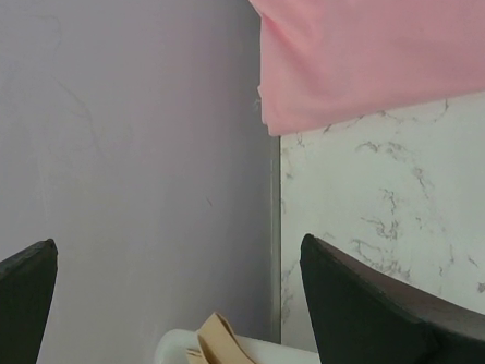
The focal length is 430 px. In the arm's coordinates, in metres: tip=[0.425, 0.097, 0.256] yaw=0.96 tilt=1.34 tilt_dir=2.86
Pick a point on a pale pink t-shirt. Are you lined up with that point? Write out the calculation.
Pale pink t-shirt: pixel (383, 18)
Spot straight below the gripper: (468, 280)
Gap right in the image ~ -0.010 m
Gap up in the image ~ 0.198 m
Image right, in the arm's axes = (cos(yaw), sin(yaw)) = (cos(0.96), sin(0.96)) = (0.574, 0.819)
Image up, in the arm's axes = (-sin(yaw), cos(yaw)) = (-0.819, 0.574)
Move = gap right * image right + gap up * image up = -0.010 * (0.574, 0.819) + 0.198 * (-0.819, 0.574) = (-0.168, 0.105) m
Goal = tip + move = (0.425, 0.097) + (-0.168, 0.105) = (0.257, 0.202) m
Distance to move = sqrt((-0.168)**2 + 0.105**2) = 0.198 m
Lined up (within 0.02 m)? 0.198 >= 0.02, so no
